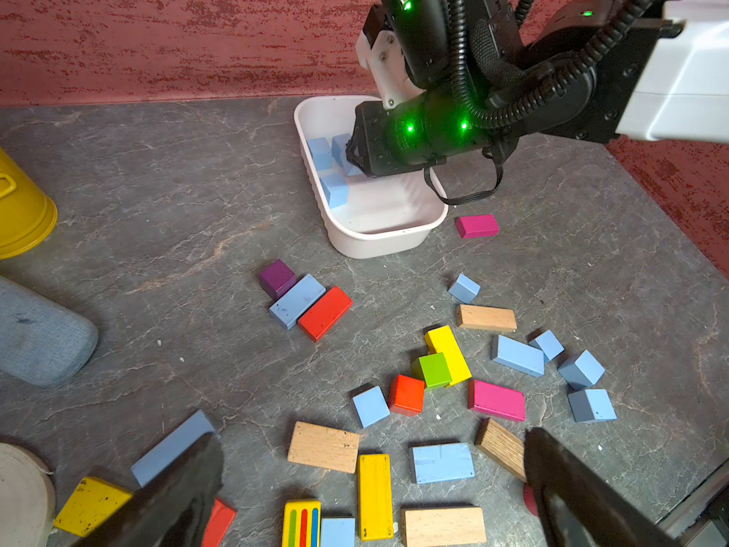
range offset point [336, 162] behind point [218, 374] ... 165 millimetres
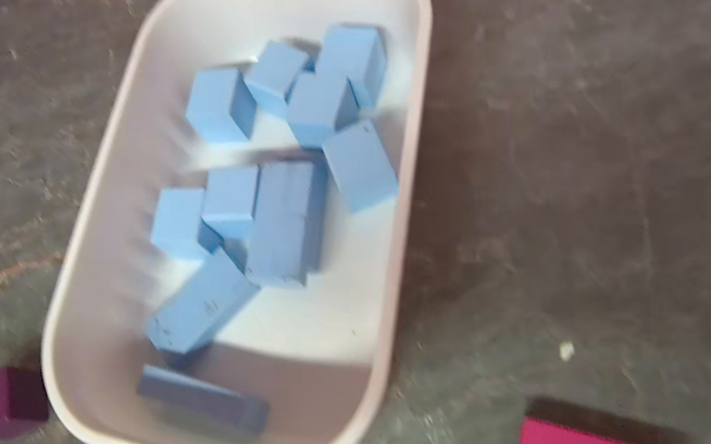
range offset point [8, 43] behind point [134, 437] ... 206 millimetres
